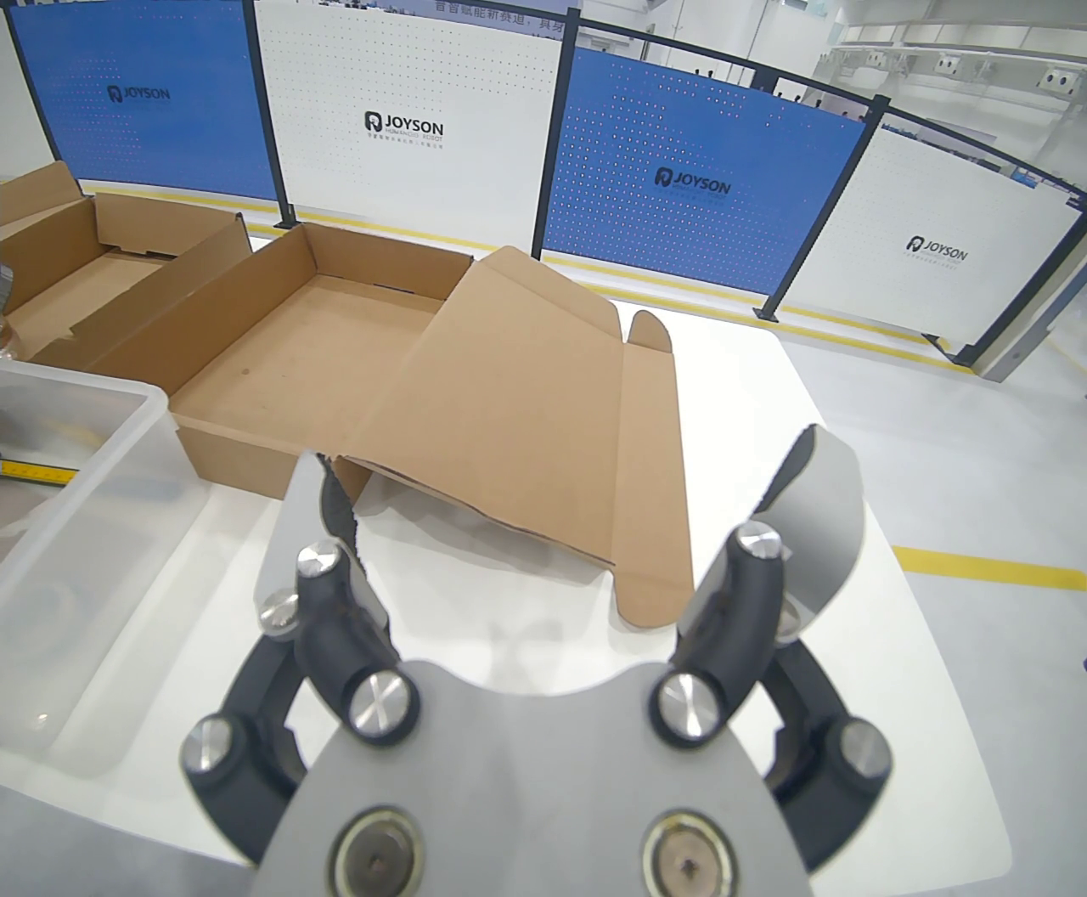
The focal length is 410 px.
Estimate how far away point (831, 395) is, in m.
1.96
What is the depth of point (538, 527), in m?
0.28
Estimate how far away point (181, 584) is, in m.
0.25
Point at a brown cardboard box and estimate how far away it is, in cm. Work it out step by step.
Pixel: (492, 384)
Edges: (179, 301), (683, 474)
Size in the image = √((683 - 179)² + (474 - 301)²) = 533 px
Actual size ≈ 48.2 cm
Distance from the camera = focal length × actual size / size in the image = 410 × 48.2 / 533 = 37.1 cm
